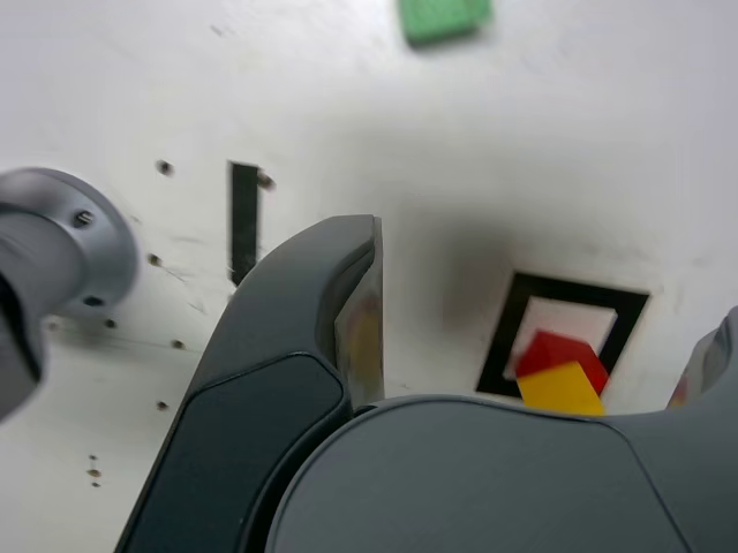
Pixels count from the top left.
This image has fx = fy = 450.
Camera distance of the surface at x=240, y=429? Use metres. Around 0.067 m.
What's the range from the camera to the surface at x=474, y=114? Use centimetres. Roughly 25.2 cm.
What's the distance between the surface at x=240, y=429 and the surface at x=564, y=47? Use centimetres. I'd say 25.2 cm.
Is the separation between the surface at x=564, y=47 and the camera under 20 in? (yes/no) yes
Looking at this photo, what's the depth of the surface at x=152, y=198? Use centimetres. That's 28.7 cm.
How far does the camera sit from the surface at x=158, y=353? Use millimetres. That's 343 mm.
